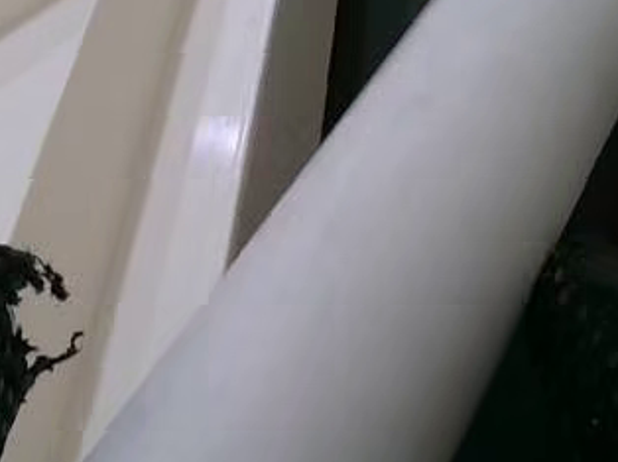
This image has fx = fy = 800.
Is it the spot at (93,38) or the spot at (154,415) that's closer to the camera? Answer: spot at (154,415)
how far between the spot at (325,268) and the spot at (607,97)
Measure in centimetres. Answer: 4.9
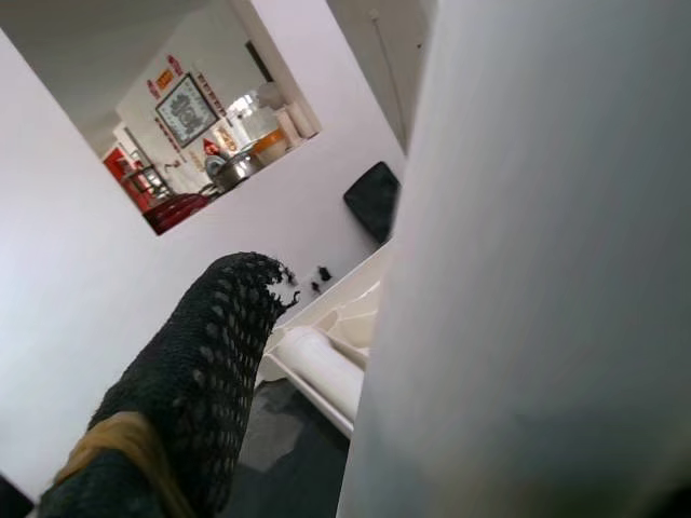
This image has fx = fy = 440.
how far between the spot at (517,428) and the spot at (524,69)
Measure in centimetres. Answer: 6.2
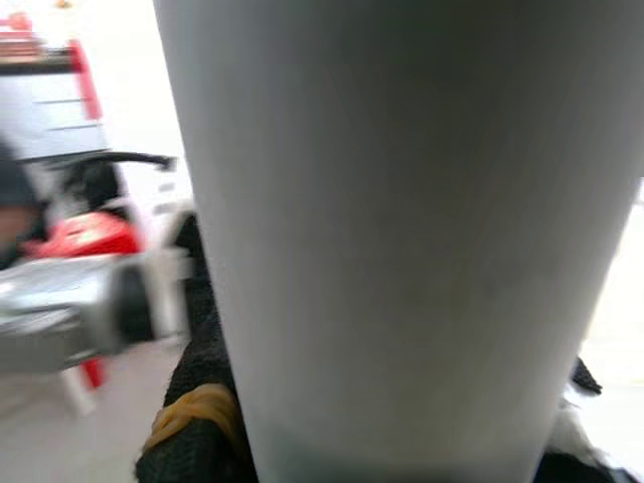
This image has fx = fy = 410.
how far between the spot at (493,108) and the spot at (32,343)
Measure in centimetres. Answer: 22.5
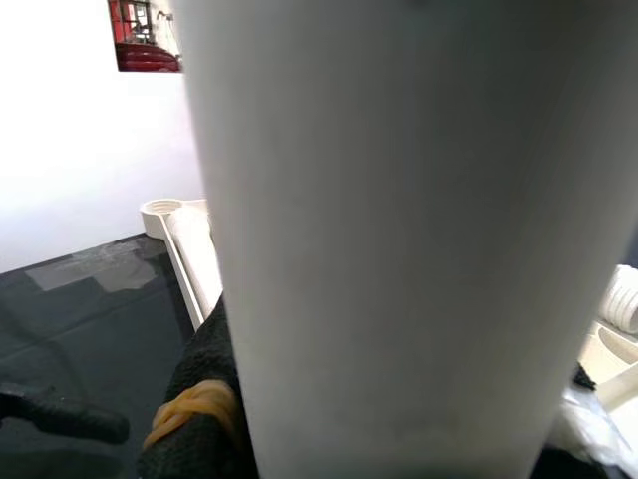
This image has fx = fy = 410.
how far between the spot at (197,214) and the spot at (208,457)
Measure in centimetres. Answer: 50.6
